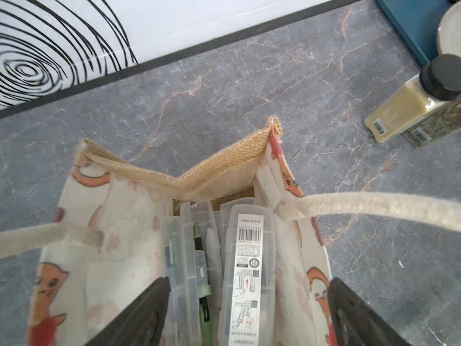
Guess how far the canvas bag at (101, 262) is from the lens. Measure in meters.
0.132 m.
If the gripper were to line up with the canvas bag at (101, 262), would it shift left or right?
Left.
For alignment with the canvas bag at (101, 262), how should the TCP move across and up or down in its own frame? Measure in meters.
0.101 m to the left / 0.021 m down.
